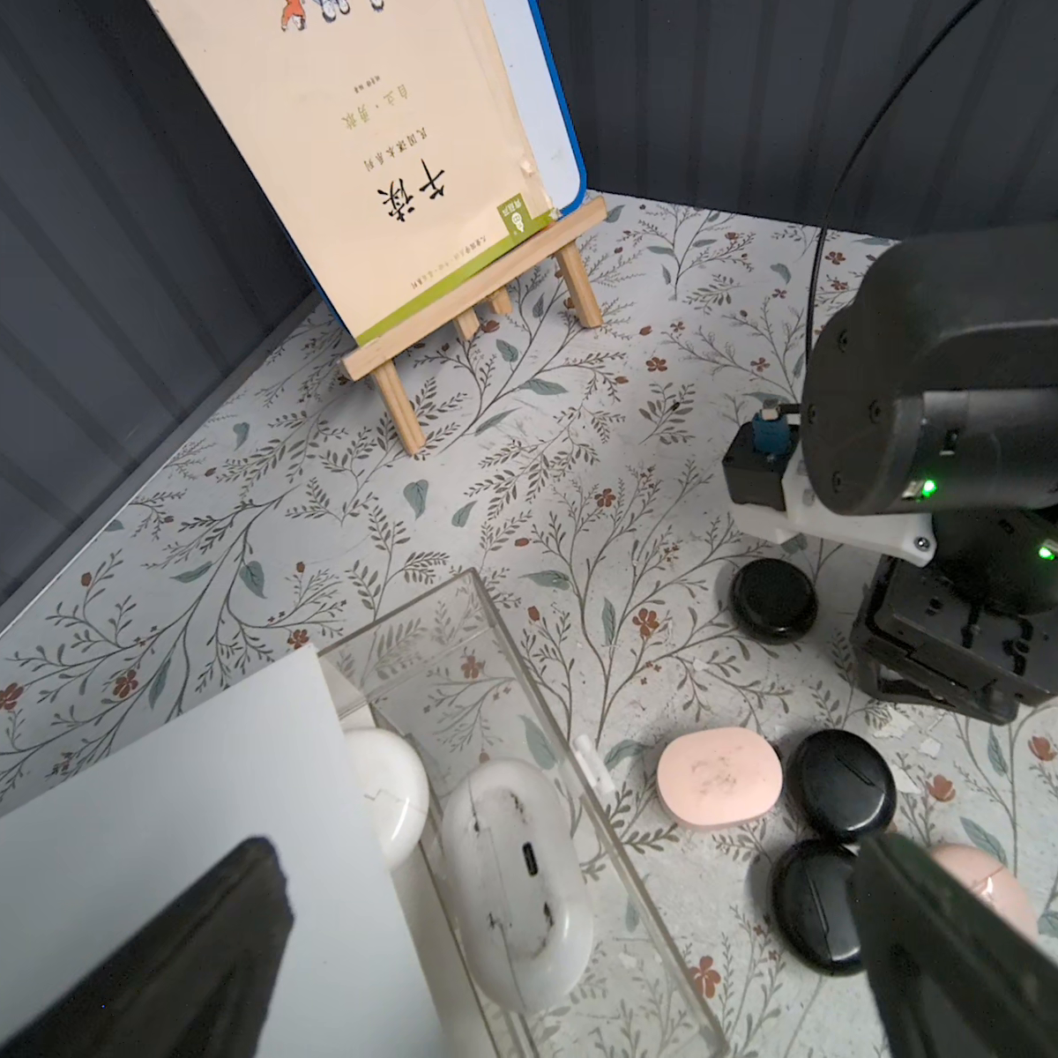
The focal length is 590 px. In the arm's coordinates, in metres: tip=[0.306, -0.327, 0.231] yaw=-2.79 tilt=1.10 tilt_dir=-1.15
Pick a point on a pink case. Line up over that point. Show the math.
Pink case: pixel (720, 769)
Where the gripper would land: (628, 944)
Error right in the picture: about 0.047 m
Error up in the picture: about 0.062 m
Picture right, in the arm's axes = (cos(yaw), sin(yaw)) = (cos(-2.79), sin(-2.79)) = (-0.939, -0.344)
Picture up, in the arm's axes = (-sin(yaw), cos(yaw)) = (0.344, -0.939)
Move = error right * picture right + error up * picture up = 0.047 * (-0.939, -0.344) + 0.062 * (0.344, -0.939) = (-0.023, -0.074) m
Goal = tip + move = (0.306, -0.327) + (-0.023, -0.074) = (0.283, -0.401) m
Length of the move = sqrt((-0.023)^2 + (-0.074)^2) = 0.077 m
Lined up to begin with (within 0.02 m)? 0.077 >= 0.02, so no
